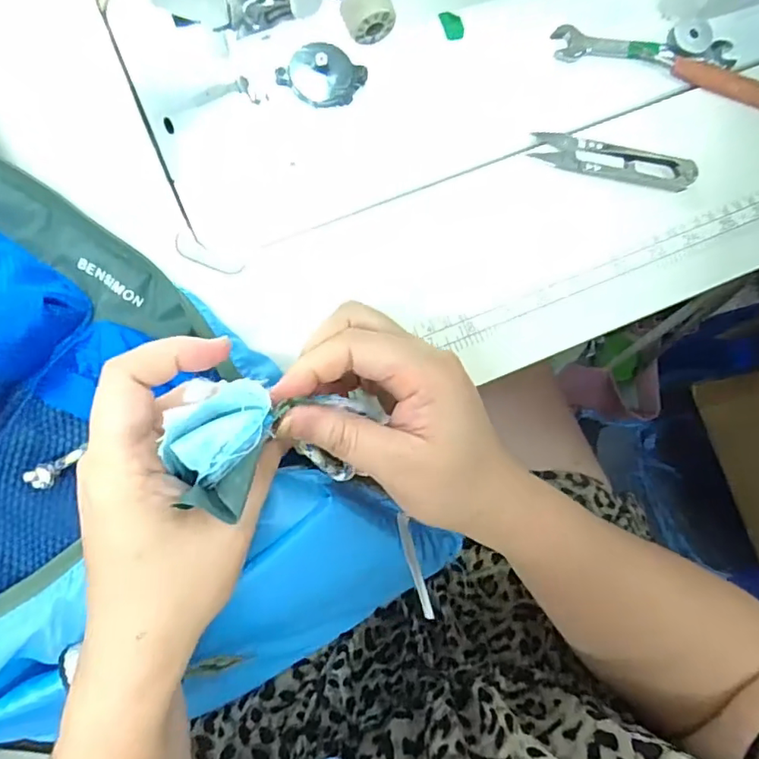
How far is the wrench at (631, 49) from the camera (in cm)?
35.1
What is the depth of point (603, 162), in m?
0.34
